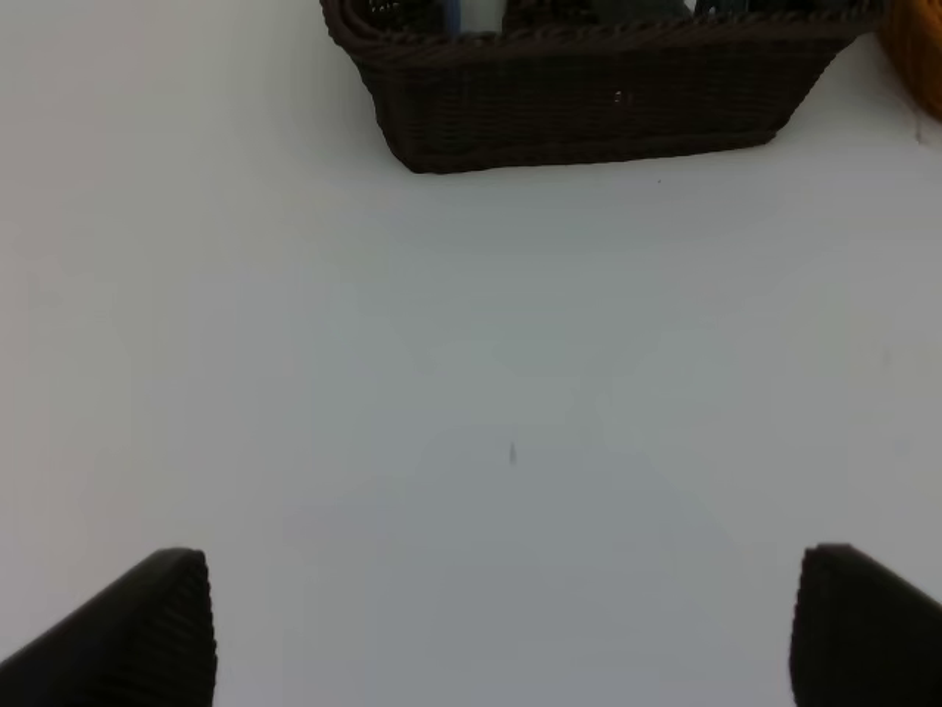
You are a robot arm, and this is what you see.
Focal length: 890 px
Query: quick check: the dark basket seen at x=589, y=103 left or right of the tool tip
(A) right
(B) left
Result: A
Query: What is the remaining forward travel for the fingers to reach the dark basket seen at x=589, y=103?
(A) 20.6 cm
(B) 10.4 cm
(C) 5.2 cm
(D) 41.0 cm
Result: D
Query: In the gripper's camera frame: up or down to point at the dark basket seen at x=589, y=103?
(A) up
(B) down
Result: A
